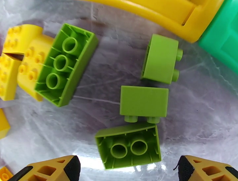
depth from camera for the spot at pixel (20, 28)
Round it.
11 centimeters, roughly.

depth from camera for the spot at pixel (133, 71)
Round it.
12 centimeters, roughly.

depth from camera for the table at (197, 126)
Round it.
12 centimeters, roughly.

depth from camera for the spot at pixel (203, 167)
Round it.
6 centimeters, roughly.

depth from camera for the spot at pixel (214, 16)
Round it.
6 centimeters, roughly.

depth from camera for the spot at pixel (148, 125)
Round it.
10 centimeters, roughly.

